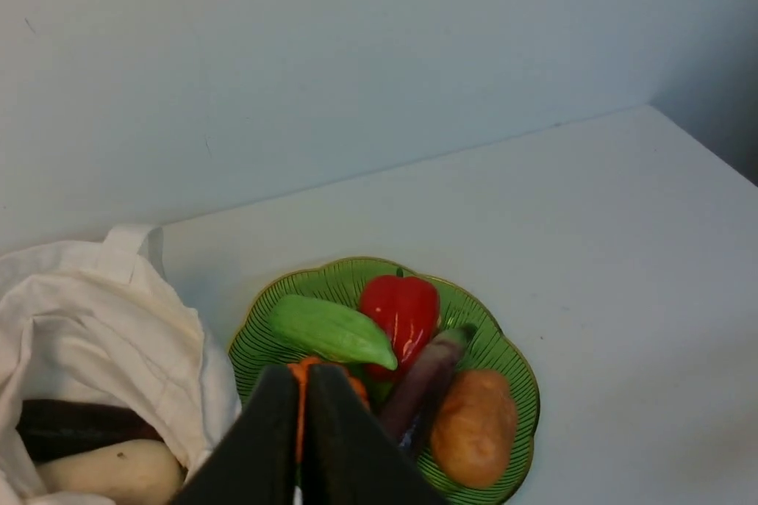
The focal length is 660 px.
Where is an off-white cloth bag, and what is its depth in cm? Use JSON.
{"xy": [67, 326], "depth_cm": 45.0}
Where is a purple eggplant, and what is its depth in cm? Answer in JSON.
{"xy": [416, 397], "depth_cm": 49.9}
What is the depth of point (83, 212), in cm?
62.9
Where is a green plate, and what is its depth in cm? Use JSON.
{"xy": [334, 281], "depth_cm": 60.9}
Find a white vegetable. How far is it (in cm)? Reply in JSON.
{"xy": [129, 473], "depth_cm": 41.6}
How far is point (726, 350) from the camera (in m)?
0.640
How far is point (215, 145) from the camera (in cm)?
63.6
